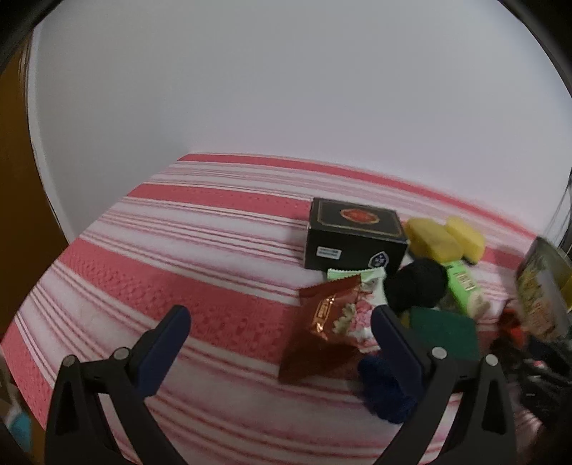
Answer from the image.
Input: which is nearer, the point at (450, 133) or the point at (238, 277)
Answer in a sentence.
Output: The point at (238, 277) is closest.
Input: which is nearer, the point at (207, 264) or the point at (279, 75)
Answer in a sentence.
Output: The point at (207, 264) is closest.
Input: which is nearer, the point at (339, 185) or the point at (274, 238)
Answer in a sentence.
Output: The point at (274, 238) is closest.
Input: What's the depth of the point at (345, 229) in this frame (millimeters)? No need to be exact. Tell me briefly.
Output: Maybe 187 mm.
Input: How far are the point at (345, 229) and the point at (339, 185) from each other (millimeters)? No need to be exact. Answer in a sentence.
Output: It's about 208 mm.
